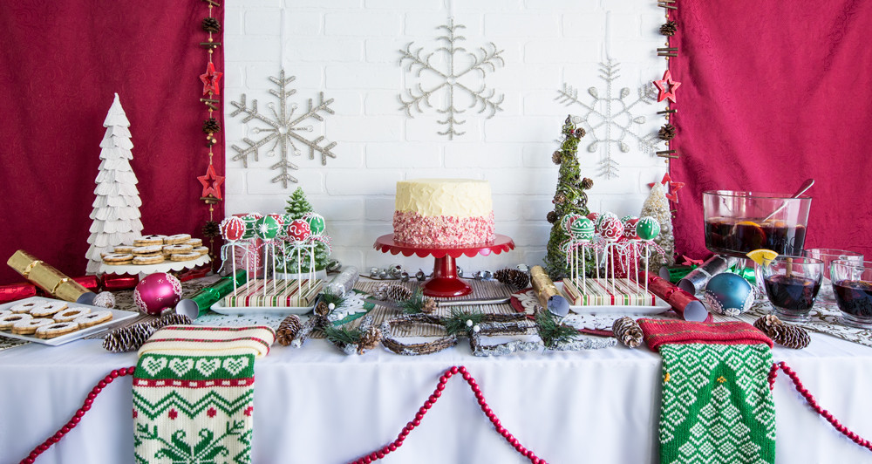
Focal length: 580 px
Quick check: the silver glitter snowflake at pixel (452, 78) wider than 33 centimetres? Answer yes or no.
No.

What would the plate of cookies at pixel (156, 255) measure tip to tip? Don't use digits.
Twenty-two centimetres.

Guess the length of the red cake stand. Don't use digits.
Thirty centimetres.

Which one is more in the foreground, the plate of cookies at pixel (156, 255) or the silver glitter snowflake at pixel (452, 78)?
The plate of cookies.

